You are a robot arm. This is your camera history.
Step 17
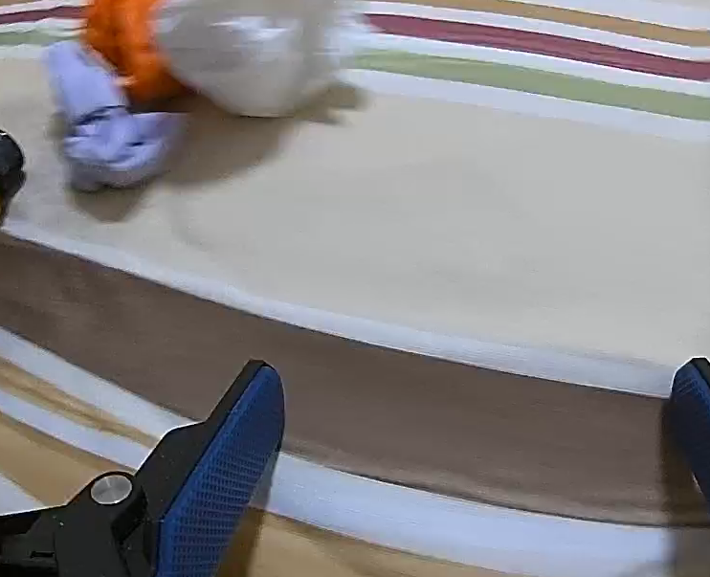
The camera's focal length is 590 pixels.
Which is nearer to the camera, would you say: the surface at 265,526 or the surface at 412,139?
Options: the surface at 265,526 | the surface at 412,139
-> the surface at 265,526
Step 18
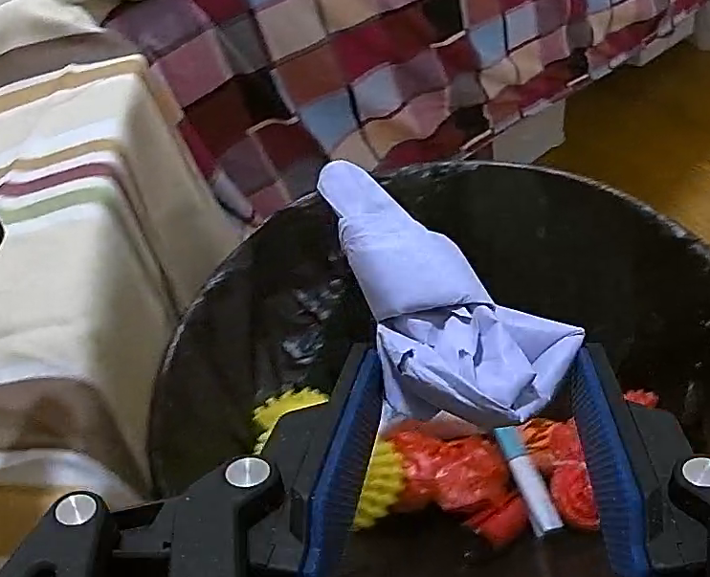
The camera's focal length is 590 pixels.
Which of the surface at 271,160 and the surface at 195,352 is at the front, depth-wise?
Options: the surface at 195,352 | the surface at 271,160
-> the surface at 195,352
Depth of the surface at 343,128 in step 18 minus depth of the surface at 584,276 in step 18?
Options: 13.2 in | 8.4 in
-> 13.2 in
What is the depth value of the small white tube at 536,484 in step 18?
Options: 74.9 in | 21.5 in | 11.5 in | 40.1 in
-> 11.5 in
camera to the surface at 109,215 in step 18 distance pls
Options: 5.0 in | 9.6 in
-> 9.6 in
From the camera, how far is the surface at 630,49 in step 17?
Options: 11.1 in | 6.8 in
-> 6.8 in
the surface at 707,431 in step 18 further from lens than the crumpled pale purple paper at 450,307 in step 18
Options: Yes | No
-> Yes
